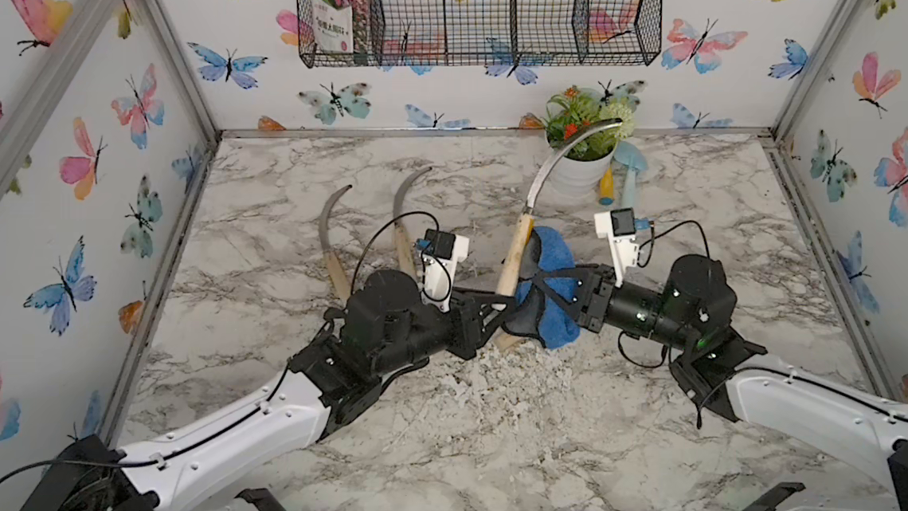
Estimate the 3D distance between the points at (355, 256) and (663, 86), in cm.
67.3
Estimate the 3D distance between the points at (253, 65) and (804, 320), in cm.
106.5
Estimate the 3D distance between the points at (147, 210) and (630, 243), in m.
0.832
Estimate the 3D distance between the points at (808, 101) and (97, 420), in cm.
135.9
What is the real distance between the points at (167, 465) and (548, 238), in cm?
47.3
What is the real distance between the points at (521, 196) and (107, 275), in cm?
69.8
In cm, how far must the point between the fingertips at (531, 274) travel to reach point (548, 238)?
5.0
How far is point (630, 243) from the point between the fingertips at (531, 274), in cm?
12.8
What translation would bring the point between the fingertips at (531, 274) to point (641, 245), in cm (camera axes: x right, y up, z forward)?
12.7, 4.0, -4.0
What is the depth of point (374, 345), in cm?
61.4
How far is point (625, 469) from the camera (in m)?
0.827
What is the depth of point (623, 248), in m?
0.719
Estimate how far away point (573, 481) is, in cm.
82.0
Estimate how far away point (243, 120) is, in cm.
124.9
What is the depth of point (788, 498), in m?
0.658
